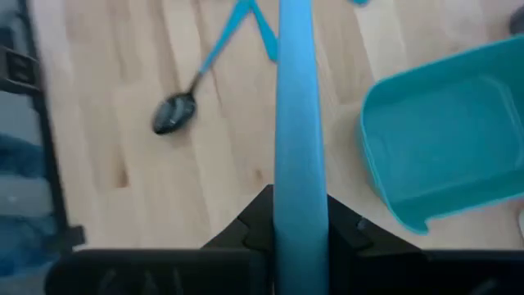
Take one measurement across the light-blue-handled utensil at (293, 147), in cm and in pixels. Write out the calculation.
Real span ≈ 1.3 cm
Opposite edges: (275, 147), (322, 147)
Span in the image = 322 - 275 = 47 px
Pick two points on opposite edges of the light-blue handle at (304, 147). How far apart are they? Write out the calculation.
Real span ≈ 1.3 cm
Opposite edges: (275, 147), (322, 147)
Span in the image = 322 - 275 = 47 px
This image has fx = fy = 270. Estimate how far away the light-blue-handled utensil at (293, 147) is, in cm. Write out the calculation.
Depth = focal length · real span / span in the image = 270 · 1.3 / 47 = 7.5 cm
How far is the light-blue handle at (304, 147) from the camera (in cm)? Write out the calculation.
Depth = focal length · real span / span in the image = 270 · 1.3 / 47 = 7.5 cm
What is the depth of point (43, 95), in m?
0.357
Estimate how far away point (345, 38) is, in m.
0.321
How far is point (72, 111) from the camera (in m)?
0.352
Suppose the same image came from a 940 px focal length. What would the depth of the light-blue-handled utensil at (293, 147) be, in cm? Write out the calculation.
Depth = focal length · real span / span in the image = 940 · 1.3 / 47 = 26.0 cm
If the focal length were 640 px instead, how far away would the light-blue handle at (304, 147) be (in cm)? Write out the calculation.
Depth = focal length · real span / span in the image = 640 · 1.3 / 47 = 17.7 cm
